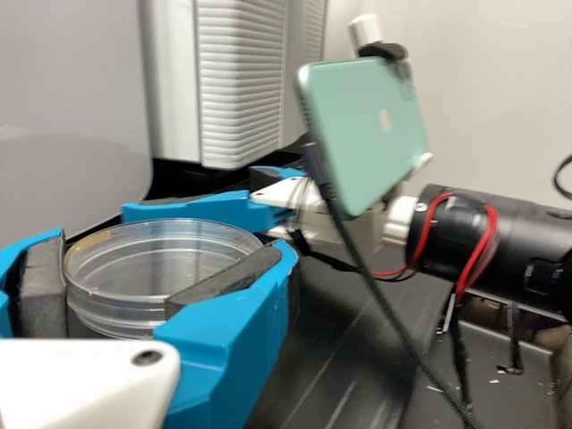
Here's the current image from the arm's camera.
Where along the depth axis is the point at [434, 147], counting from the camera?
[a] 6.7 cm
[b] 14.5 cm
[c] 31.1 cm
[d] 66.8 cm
d
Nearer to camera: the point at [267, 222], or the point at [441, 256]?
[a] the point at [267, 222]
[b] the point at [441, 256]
b
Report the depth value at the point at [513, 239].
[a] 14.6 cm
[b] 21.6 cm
b
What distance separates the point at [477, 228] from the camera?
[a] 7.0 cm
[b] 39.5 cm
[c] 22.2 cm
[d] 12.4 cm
c
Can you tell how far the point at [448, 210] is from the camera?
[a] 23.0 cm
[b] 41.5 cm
a
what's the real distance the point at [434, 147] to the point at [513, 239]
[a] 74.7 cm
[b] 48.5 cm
b
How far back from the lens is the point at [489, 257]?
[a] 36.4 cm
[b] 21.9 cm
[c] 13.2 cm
b
